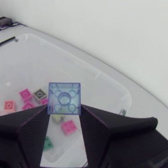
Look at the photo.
closest to lens, the container at x=107, y=79 or the surface at x=28, y=24: the container at x=107, y=79
depth to the surface at x=81, y=52: 0.514 m
closest to lens, the surface at x=52, y=49 or the surface at x=91, y=135: the surface at x=91, y=135
the surface at x=99, y=140 vs the surface at x=101, y=29 closest: the surface at x=99, y=140
measured depth of the surface at x=92, y=63: 0.470 m
straight-line distance the surface at x=92, y=63 to the container at x=107, y=79: 0.309 m
